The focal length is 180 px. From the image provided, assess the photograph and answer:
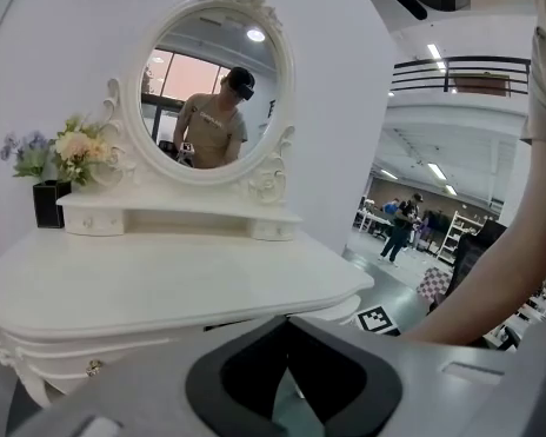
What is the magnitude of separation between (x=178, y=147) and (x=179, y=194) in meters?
0.15

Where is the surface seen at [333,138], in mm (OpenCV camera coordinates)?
(280, -381, 773)

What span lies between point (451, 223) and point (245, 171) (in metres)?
6.42

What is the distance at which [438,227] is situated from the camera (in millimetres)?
4267

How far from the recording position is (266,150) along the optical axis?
2.040 ft

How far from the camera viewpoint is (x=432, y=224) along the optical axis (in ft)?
14.55

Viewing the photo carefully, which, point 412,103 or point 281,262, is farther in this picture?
point 412,103

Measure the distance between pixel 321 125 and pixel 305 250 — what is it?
545 millimetres

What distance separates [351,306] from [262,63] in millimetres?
845

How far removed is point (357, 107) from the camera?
0.77 m

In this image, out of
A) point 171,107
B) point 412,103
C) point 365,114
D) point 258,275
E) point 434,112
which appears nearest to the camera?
point 258,275

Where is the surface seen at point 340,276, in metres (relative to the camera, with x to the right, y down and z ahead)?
(0.196, 0.168, 0.477)

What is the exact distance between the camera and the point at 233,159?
0.60 m

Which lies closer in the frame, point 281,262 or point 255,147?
point 281,262

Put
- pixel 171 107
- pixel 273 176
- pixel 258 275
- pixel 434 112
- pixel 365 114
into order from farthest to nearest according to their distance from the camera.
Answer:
pixel 434 112 > pixel 365 114 > pixel 273 176 > pixel 171 107 > pixel 258 275

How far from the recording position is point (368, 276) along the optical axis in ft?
1.68

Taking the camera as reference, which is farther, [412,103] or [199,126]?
[412,103]

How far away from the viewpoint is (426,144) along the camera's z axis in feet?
9.25

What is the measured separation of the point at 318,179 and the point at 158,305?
2.512 feet

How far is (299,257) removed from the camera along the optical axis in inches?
21.37

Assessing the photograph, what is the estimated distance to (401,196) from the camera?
4837mm

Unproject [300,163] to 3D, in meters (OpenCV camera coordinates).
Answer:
(0.116, -0.238, 0.737)

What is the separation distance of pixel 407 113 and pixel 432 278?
8.937 feet
